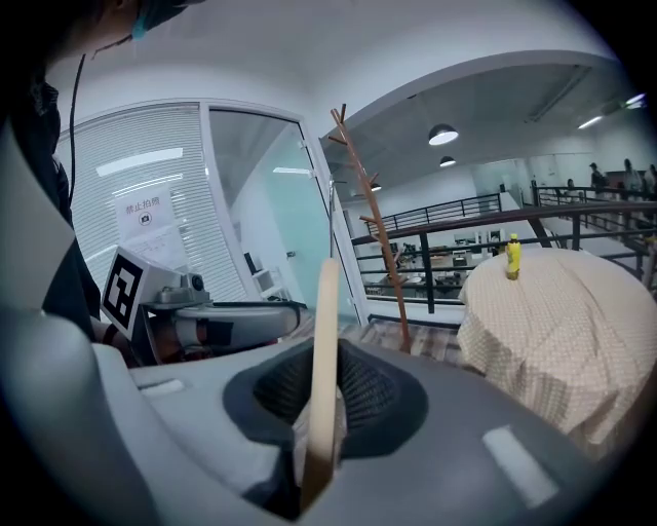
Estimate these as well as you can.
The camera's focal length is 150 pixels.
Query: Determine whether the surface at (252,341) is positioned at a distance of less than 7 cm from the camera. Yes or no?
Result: no
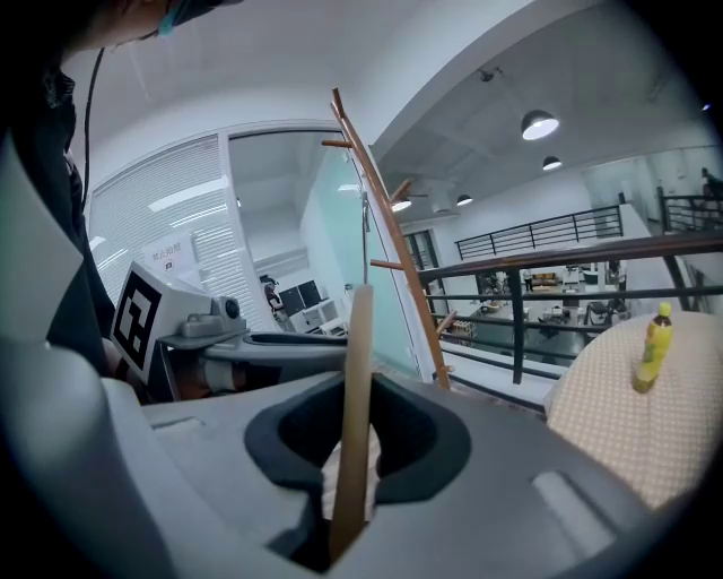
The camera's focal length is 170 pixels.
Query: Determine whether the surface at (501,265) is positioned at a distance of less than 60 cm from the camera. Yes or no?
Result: no
